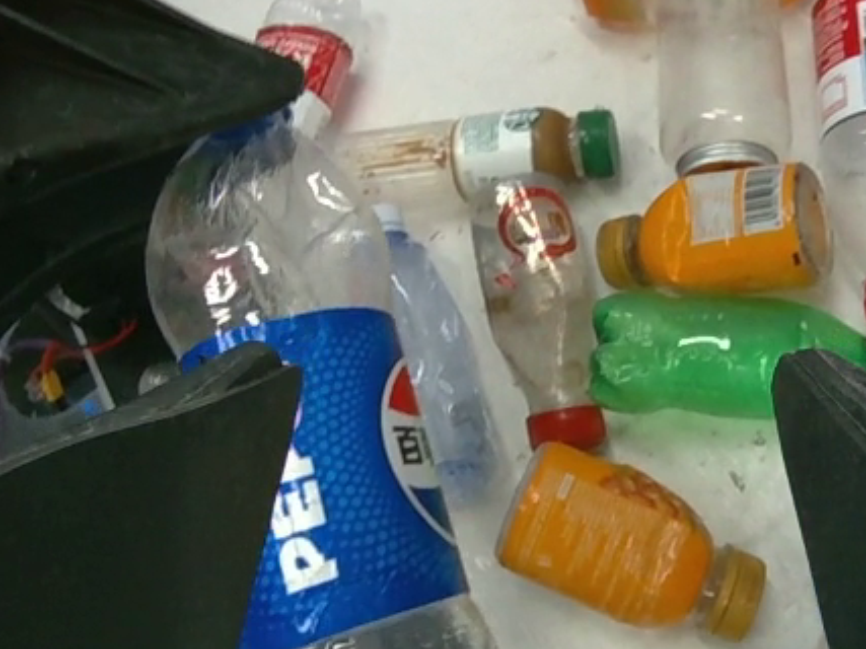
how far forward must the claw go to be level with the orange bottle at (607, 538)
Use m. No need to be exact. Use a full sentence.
The axial distance from the jaws to the orange bottle at (607, 538) is 0.07 metres.
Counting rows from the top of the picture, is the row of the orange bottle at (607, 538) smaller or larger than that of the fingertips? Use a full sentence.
The row number is larger for the orange bottle at (607, 538).
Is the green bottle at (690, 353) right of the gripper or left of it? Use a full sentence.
Aligning the TCP with the green bottle at (690, 353) requires a shift to the right.
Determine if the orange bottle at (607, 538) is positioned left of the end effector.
no
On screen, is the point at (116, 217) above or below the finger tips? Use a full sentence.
In the photo, the point at (116, 217) is above the finger tips.
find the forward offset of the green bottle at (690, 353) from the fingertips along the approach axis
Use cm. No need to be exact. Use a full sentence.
The along-axis distance from the fingertips to the green bottle at (690, 353) works out to 15 centimetres.
